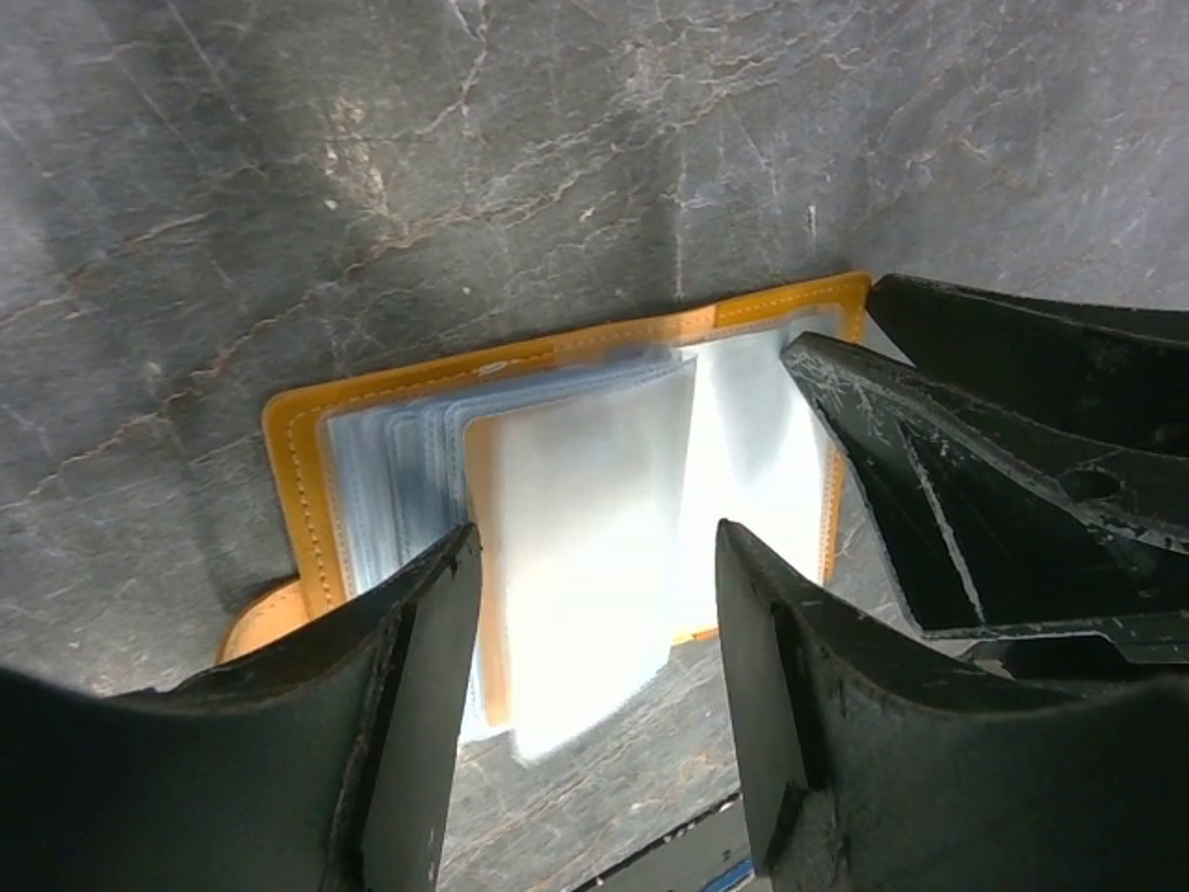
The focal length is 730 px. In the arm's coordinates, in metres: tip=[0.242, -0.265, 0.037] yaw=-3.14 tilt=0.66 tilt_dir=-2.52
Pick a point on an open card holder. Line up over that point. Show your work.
Open card holder: at (300, 448)
Spot straight below the gripper: (547, 498)
Offset right in the image ≈ -0.047 m
Offset up in the image ≈ 0.023 m
Image right, in the arm's axes = (cos(yaw), sin(yaw)) = (cos(-3.14), sin(-3.14)) = (-1.000, -0.002)
Image up, in the arm's axes = (-sin(yaw), cos(yaw)) = (0.002, -1.000)
Move = offset right × image right + offset up × image up = -0.047 × (-1.000, -0.002) + 0.023 × (0.002, -1.000) = (0.047, -0.023) m
Target = tip + move = (0.242, -0.265) + (0.047, -0.023) = (0.289, -0.288) m
Length of the move = √(0.047² + (-0.023)²) = 0.052 m
Lined up before the move (within 0.02 m)? 0.052 ≥ 0.02, so no
